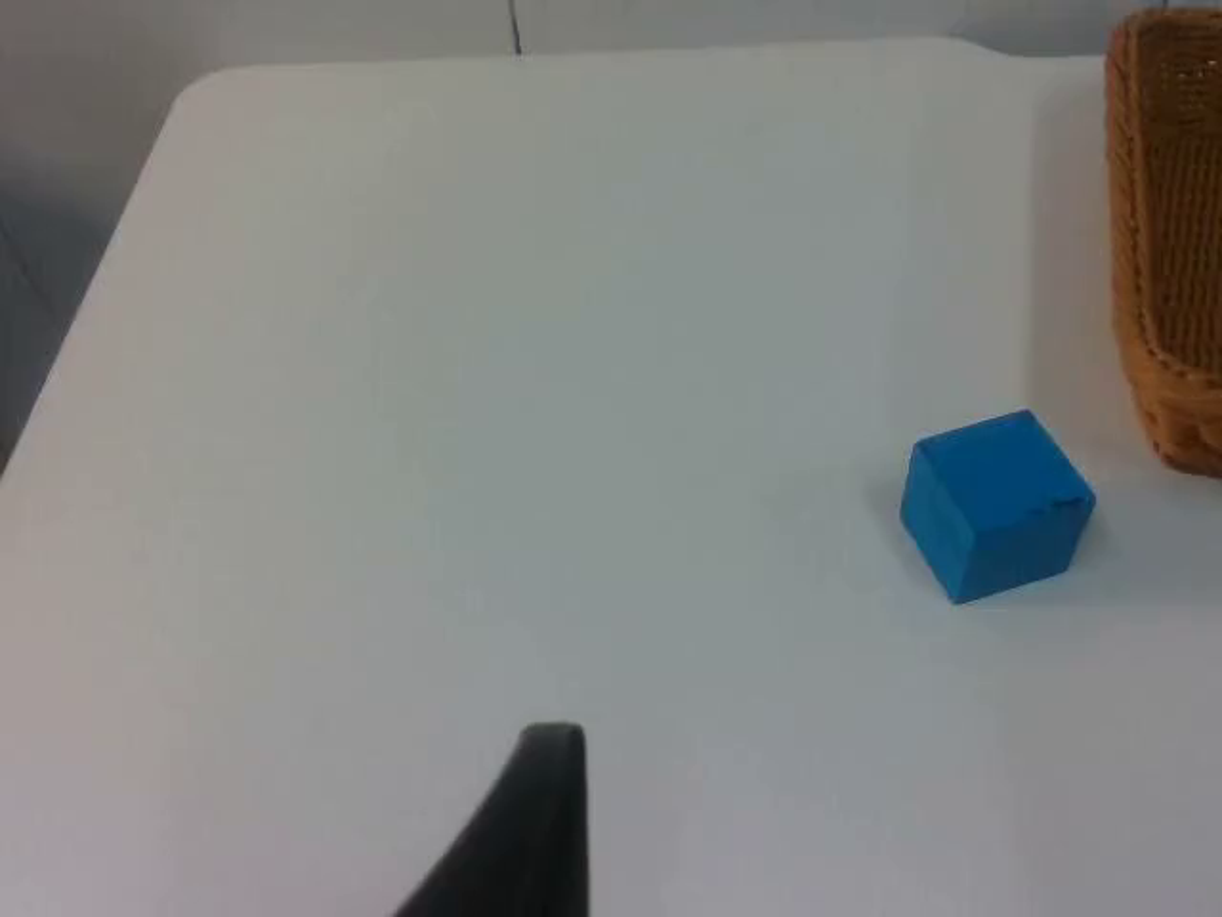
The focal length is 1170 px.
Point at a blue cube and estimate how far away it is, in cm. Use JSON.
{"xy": [993, 503], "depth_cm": 43.5}
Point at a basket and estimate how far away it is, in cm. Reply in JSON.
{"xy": [1169, 251], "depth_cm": 57.4}
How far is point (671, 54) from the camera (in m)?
0.733
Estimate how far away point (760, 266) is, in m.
0.600
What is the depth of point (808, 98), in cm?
69.4
